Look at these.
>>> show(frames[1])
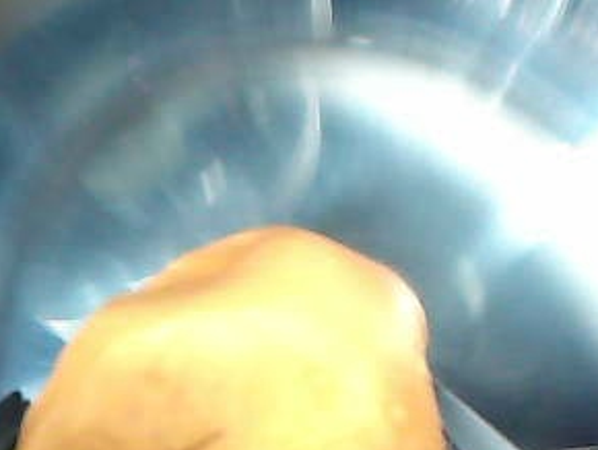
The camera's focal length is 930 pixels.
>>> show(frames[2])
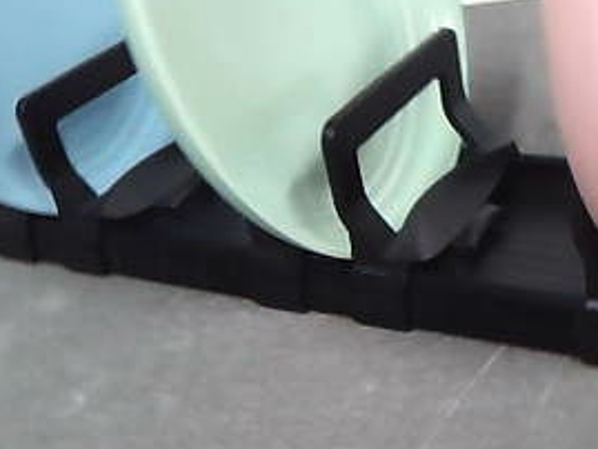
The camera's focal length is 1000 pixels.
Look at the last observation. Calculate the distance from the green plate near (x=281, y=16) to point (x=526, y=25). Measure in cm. ~28.4 centimeters.
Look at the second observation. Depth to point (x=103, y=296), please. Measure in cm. ~43.6 centimeters.
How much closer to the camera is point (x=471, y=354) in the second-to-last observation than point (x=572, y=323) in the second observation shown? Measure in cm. 19.6 centimeters.
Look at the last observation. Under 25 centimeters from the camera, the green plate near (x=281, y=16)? No.
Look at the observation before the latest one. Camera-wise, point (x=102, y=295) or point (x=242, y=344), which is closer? Point (x=242, y=344).
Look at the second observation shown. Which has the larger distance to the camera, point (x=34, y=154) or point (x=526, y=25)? Point (x=526, y=25).
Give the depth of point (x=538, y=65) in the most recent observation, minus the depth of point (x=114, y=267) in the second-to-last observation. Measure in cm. 43.9 centimeters.
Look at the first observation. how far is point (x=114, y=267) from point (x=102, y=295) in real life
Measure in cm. ~1.5 centimeters.
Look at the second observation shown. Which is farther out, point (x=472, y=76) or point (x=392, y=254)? Point (x=472, y=76).
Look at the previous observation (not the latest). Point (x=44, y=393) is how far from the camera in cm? ~9.5 centimeters.
